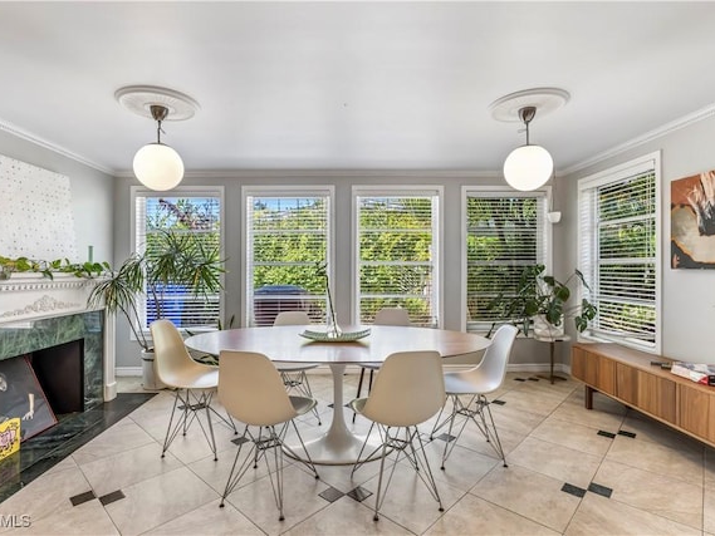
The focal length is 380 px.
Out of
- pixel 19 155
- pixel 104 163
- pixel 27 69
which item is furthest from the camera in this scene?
pixel 104 163

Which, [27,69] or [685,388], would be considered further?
[685,388]

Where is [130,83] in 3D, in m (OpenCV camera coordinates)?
(-1.42, -1.15, 2.30)

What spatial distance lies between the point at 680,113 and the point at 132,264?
197 inches

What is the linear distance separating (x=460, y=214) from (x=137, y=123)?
351 centimetres

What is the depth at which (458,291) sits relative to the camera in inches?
184

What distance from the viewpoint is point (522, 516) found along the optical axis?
6.55ft

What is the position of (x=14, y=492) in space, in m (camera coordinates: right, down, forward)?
(-1.99, 1.31, 2.12)

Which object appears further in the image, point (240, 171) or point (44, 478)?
point (240, 171)

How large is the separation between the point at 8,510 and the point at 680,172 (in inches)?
202

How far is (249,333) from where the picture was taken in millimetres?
2844

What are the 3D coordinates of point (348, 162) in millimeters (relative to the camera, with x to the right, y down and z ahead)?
(-101, -1181, 4206)

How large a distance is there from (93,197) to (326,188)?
8.51ft

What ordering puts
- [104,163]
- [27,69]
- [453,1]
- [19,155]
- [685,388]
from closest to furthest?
[453,1]
[27,69]
[685,388]
[19,155]
[104,163]

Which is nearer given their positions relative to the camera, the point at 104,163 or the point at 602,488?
the point at 602,488

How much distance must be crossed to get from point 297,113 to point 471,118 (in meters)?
1.36

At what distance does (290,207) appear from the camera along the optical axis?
461 centimetres

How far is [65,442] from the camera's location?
276 cm

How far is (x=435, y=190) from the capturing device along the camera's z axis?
465 cm

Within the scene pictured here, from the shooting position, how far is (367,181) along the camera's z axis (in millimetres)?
4612

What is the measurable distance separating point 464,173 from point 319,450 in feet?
11.6

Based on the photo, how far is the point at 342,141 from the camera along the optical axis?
3483 millimetres

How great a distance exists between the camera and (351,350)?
2266 mm
